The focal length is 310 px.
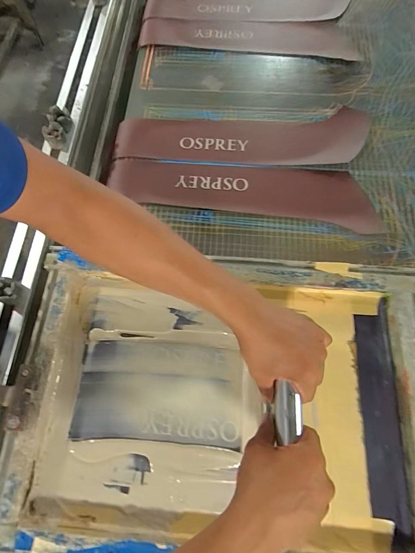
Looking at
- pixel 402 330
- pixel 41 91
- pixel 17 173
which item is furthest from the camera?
pixel 41 91

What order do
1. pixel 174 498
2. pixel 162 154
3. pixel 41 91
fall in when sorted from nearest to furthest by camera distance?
pixel 174 498
pixel 162 154
pixel 41 91

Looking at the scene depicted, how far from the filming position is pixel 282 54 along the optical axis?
0.66m

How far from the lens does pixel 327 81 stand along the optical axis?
64.8 cm

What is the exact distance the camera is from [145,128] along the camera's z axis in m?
0.59

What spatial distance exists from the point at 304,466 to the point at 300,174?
17.97 inches

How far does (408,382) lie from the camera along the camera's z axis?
16.14 inches

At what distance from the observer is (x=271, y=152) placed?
568 mm

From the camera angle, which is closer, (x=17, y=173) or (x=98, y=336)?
(x=17, y=173)

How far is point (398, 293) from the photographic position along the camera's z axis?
45.6 centimetres

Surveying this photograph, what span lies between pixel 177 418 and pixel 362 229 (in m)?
0.41

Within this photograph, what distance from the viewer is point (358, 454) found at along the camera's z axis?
1.317 ft

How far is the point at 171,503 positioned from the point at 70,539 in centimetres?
11.8

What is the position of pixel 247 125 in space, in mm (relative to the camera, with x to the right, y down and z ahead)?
(76, -294, 599)

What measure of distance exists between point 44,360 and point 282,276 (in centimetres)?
35.6

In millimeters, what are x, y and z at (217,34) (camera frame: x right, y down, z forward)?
(22, -542, 688)

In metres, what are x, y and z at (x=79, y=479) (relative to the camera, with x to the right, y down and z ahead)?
(-0.164, 0.259, 0.388)

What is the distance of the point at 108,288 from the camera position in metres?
0.47

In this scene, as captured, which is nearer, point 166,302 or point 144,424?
point 144,424

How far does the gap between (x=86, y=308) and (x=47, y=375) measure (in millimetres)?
106

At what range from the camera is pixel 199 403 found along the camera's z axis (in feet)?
1.38

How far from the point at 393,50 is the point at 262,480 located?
87.7 cm

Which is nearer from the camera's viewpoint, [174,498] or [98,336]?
[174,498]
